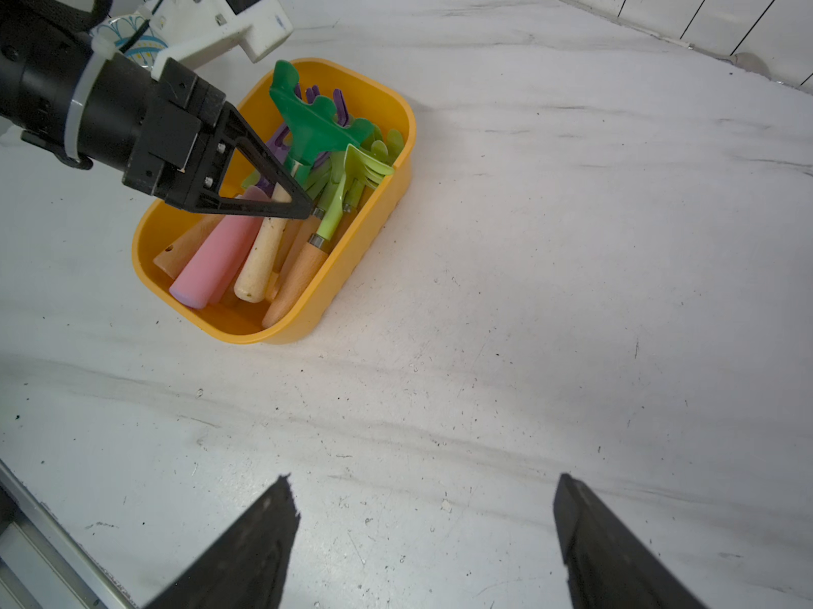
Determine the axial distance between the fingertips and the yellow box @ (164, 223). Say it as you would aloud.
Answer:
twenty-three centimetres
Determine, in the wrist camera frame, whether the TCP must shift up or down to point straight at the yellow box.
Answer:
up
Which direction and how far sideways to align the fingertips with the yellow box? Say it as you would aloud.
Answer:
left by twenty-three centimetres
